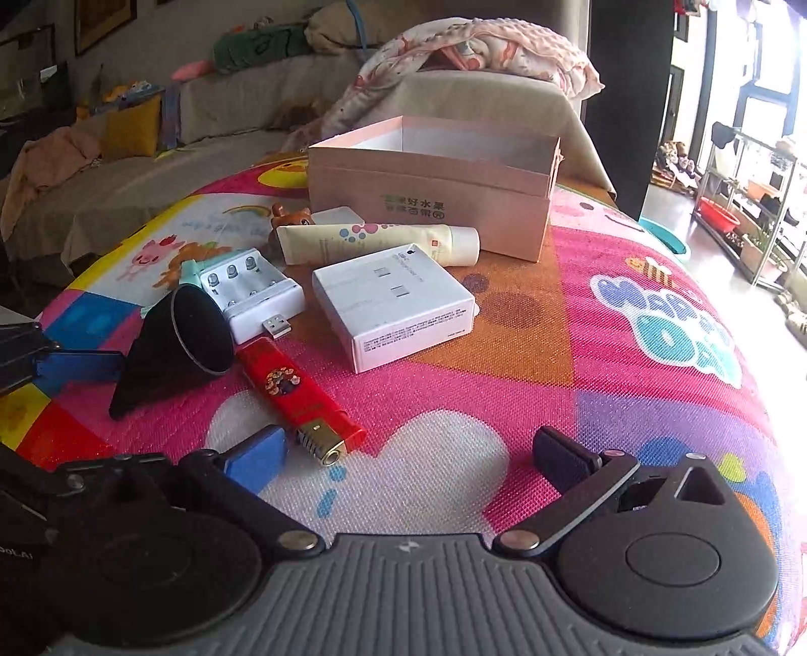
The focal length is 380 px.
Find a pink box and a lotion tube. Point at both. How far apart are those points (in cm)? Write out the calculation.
Pink box: pixel (434, 186), depth ≈ 25.8 cm
Lotion tube: pixel (378, 242), depth ≈ 23.2 cm
Offset across the image ≈ 6.3 cm
Depth offset = 25.8 − 23.2 = 2.6 cm
Straight-line distance = √(offset across the image² + depth offset²) = √(6.3² + 2.6²) = 6.8 cm
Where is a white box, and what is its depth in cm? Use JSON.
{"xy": [393, 305], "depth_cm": 18.3}
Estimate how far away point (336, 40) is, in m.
0.87
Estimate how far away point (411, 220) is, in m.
0.28
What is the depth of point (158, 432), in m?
0.15
